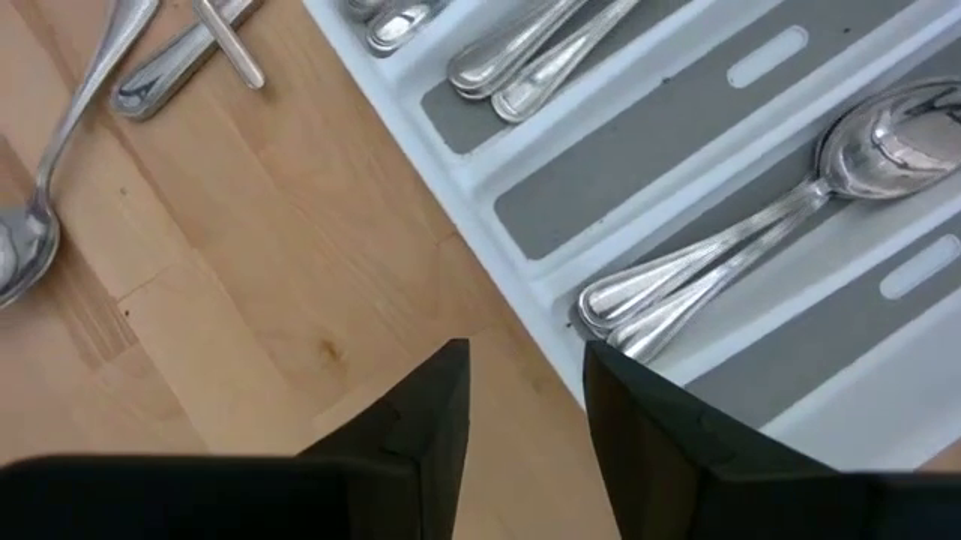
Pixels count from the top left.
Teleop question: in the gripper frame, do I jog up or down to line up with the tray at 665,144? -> up
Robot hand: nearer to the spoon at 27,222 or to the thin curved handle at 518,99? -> the thin curved handle
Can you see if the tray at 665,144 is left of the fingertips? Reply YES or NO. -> NO
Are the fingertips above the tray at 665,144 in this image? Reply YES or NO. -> NO
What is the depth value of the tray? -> roughly 21.8 centimetres
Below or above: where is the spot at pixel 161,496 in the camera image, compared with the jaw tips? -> below
